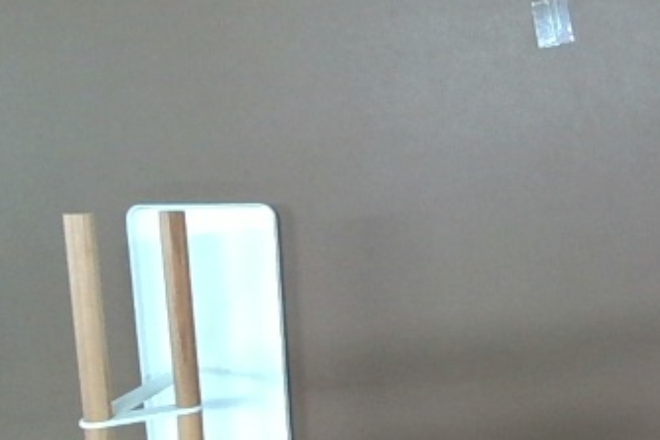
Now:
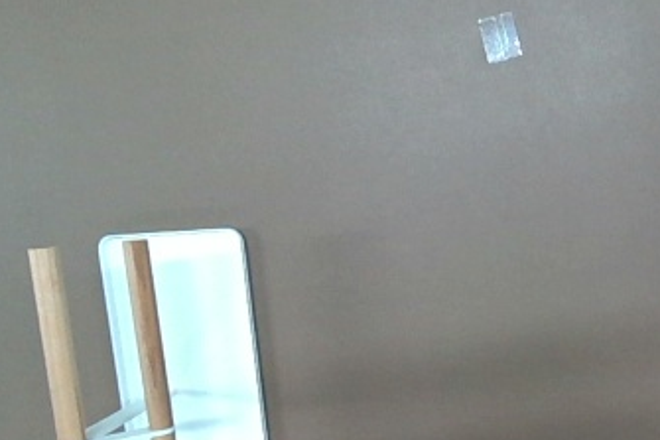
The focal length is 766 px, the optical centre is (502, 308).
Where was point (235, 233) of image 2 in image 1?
[268, 209]
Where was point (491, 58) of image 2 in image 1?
[542, 43]
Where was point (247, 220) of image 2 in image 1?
[281, 195]
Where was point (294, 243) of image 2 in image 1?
[329, 223]
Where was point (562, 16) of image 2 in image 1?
[617, 3]
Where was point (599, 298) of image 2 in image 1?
[638, 295]
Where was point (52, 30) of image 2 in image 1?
out of view
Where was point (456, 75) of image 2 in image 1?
[504, 59]
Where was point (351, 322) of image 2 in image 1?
[383, 306]
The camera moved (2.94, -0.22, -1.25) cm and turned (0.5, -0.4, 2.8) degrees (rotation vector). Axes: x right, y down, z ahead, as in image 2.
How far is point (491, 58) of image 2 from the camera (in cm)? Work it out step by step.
In image 1: (542, 43)
Lens distortion: small
Corrected for the turn = (542, 43) rotated by (-0.5, 0.4, -2.8) degrees = (534, 49)
Disparity in x = 534 - 491 = 43 px
Pixels from centre = 534 - 502 = 32 px
Depth = (focal length × move right - pixels from centre × move ahead) / disparity = (766 × 2.94 - 32 × (-1.25)) / 43 = (2252.04 - (-40)) / 43 = 2292.04 / 43 = 53.3 cm
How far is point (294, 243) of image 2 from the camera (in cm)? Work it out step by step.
In image 1: (329, 223)
Lens distortion: small
Corrected for the turn = (329, 223) rotated by (-0.5, 0.4, -2.8) degrees = (331, 238)
Disparity in x = 331 - 294 = 37 px
Pixels from centre = 331 - 502 = -171 px
Depth = (focal length × move right - pixels from centre × move ahead) / disparity = (766 × 2.94 - (-171) × (-1.25)) / 37 = (2252.04 - 213.75) / 37 = 2038.29 / 37 = 55.1 cm
